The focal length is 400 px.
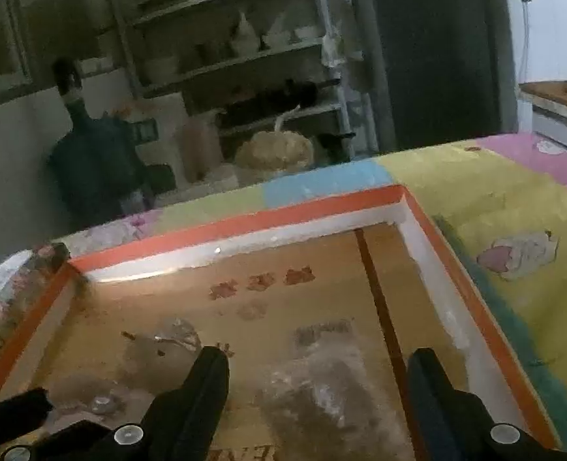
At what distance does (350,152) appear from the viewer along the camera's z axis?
215.1 centimetres

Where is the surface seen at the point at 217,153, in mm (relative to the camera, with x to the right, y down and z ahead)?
(-269, -313, 1602)

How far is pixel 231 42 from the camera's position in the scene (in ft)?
6.036

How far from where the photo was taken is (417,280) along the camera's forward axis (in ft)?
0.777

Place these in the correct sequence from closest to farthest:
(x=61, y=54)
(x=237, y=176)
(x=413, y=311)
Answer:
1. (x=413, y=311)
2. (x=237, y=176)
3. (x=61, y=54)

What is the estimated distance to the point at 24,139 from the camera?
0.910 meters

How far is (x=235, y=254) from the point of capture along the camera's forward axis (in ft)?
1.036

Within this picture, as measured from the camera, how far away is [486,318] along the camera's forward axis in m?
0.157

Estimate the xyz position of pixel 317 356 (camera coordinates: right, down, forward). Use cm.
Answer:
(1.3, 5.1, 15.7)

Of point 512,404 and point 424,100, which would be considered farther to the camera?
point 424,100

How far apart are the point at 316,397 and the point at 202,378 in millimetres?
55

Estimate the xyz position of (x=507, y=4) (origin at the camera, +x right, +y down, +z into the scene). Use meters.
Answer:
(1.104, -1.179, 1.587)

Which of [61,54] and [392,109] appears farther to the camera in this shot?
[392,109]

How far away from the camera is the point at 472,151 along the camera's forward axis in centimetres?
41.4

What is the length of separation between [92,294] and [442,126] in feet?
6.241

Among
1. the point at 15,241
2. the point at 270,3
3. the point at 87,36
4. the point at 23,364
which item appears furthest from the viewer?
the point at 270,3

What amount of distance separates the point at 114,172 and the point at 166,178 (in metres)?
0.296

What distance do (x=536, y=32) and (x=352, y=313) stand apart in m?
1.943

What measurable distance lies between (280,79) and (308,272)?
2.033 meters

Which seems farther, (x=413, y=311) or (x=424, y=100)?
(x=424, y=100)

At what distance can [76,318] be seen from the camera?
0.976 ft

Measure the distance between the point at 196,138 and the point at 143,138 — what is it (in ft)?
0.701

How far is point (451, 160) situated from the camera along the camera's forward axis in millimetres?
403
